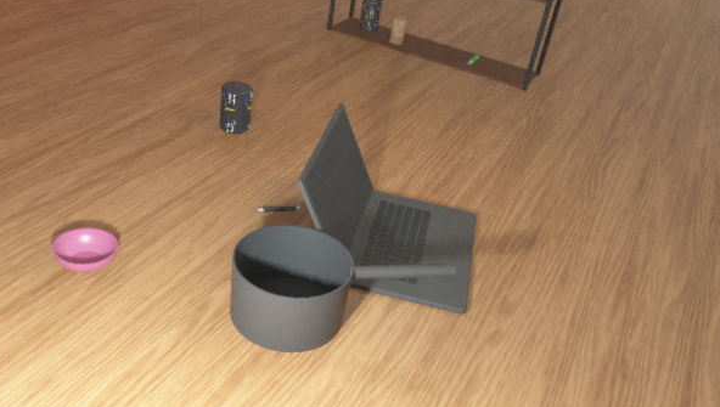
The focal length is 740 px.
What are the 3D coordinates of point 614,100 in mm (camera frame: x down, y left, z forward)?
(-323, -797, 2365)

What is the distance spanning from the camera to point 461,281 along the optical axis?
141.2 centimetres

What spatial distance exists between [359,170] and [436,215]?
19.0cm

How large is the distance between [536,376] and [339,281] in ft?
1.193

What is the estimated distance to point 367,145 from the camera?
185.3 centimetres

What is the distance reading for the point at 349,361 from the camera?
47.26 inches

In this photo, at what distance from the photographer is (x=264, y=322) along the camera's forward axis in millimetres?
1166

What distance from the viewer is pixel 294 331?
1.170 m

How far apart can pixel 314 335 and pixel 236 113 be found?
0.748 meters

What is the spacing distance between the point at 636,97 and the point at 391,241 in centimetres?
130.2

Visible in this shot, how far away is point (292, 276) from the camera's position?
1352 millimetres

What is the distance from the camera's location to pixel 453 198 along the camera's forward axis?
1693 mm

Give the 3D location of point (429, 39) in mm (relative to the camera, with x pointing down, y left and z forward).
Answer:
(-570, -242, 2600)

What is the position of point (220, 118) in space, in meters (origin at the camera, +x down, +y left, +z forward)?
(-0.206, 0.337, 1.791)

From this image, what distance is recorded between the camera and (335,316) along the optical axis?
1202mm

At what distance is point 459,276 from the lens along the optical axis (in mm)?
1424
